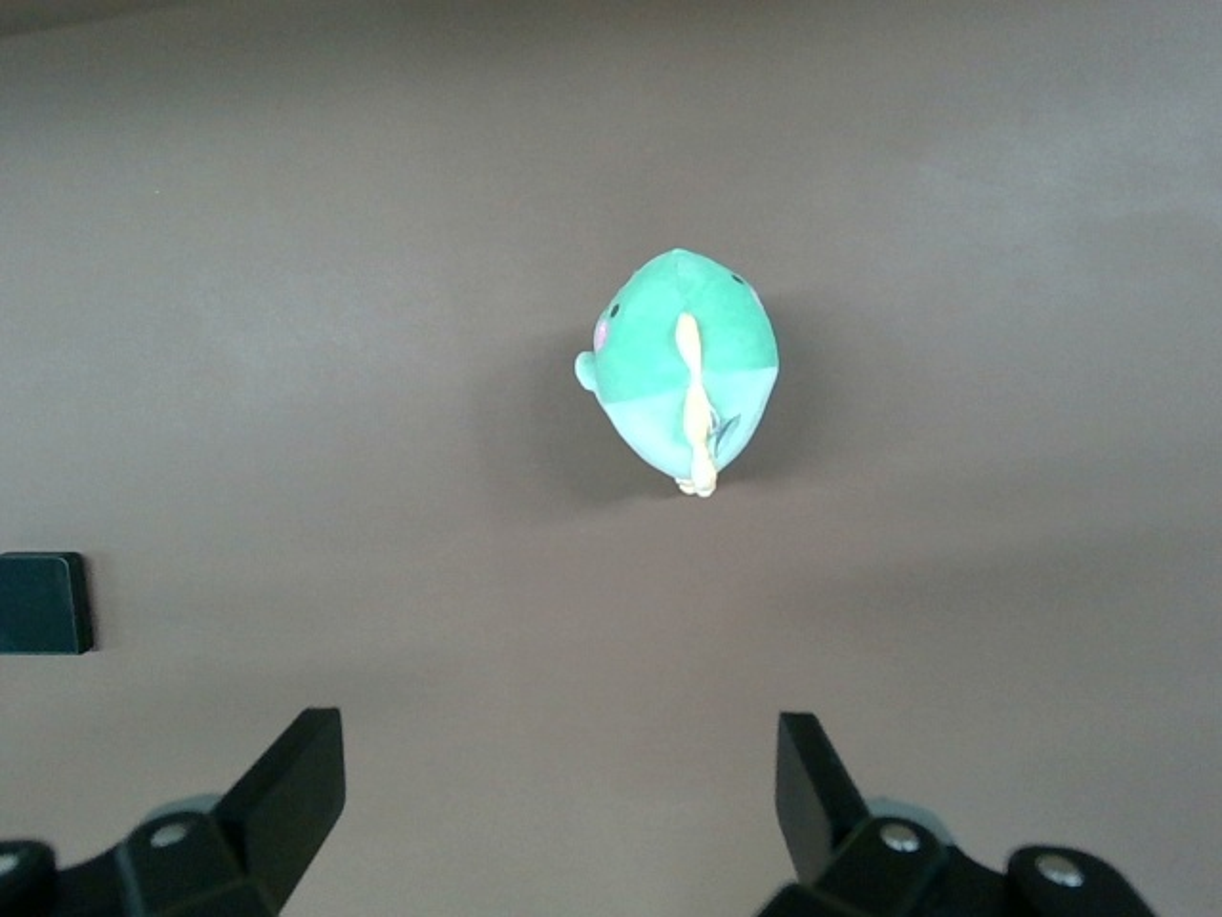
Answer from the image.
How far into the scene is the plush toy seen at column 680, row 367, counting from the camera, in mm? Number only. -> 382
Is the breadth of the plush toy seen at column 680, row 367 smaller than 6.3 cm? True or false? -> False
